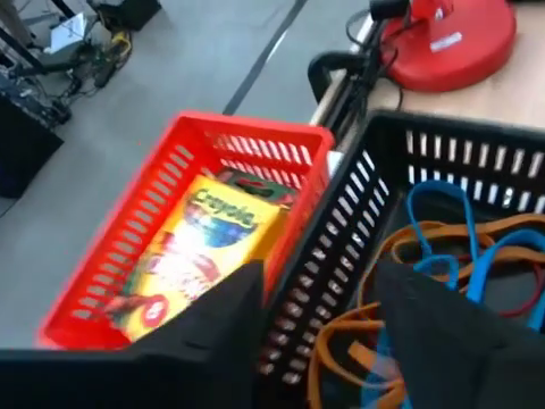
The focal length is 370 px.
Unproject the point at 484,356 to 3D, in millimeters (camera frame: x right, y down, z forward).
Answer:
(34, 24, 56)

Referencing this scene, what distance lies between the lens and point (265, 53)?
6.642 ft

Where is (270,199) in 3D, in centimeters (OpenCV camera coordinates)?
(-0.1, -0.3, 21.0)

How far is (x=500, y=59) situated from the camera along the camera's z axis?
37.9 cm

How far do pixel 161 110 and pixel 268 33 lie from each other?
754 mm

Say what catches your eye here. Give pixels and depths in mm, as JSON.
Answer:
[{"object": "black basket", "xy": [513, 205], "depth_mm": 167}, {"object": "red basket", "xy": [167, 216], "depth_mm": 226}, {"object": "crayon box", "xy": [207, 232], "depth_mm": 199}]

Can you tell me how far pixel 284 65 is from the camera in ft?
6.25

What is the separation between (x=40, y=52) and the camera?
279.5cm

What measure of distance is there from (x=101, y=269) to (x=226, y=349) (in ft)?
0.54

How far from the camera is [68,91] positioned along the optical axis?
264.1cm

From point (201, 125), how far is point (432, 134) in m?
0.13

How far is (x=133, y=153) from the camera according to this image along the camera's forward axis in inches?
81.33

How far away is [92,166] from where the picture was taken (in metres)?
2.16

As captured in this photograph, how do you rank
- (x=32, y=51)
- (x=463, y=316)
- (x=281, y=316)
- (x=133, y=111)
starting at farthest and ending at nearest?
(x=32, y=51) → (x=133, y=111) → (x=281, y=316) → (x=463, y=316)

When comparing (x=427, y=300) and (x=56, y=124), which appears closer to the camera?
(x=427, y=300)

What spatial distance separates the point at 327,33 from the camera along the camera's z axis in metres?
1.89

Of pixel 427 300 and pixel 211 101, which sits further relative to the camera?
pixel 211 101
